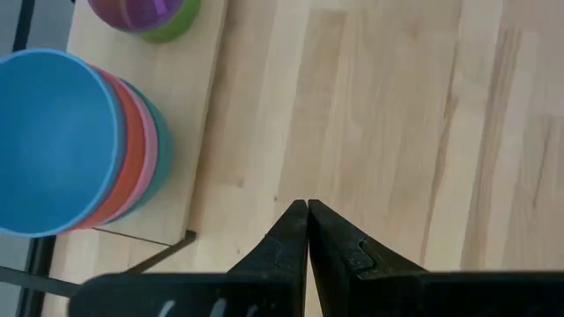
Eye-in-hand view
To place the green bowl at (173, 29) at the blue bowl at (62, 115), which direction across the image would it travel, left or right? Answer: left
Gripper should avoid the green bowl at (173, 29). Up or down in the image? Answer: down
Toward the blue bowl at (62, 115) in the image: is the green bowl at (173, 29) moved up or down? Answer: down
